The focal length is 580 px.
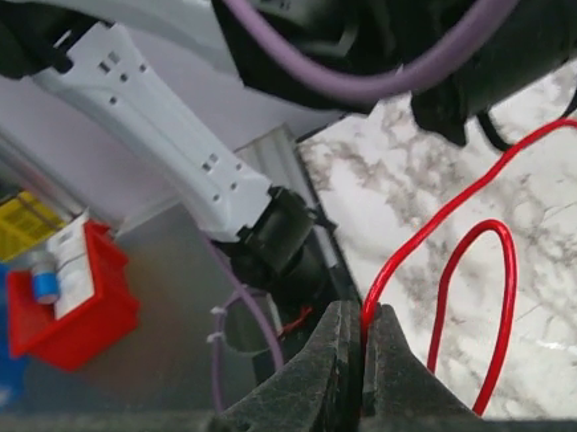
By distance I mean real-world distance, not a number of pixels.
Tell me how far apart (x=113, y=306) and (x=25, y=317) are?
11.0cm

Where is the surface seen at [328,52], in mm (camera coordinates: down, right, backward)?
(-65, 17, -231)

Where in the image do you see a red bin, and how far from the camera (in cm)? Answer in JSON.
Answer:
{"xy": [85, 312], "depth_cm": 68.1}

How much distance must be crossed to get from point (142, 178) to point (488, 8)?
70.6 cm

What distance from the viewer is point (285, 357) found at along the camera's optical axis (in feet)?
1.954

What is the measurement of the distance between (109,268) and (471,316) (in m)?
0.452

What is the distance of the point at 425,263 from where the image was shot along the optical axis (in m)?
0.587

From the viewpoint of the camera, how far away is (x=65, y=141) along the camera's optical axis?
0.771 metres

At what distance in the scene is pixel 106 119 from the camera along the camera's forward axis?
1.467 feet

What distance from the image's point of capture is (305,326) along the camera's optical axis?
606 mm

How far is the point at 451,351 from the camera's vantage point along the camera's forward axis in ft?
1.684

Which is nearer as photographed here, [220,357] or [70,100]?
[70,100]

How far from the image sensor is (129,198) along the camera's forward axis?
849 mm

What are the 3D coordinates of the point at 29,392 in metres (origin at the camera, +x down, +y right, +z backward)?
(0.216, -0.309, -0.749)

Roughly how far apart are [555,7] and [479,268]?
0.386 metres

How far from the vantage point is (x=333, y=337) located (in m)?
0.114

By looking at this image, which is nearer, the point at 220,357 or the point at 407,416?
the point at 407,416

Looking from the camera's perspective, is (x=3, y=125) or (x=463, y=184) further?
(x=3, y=125)
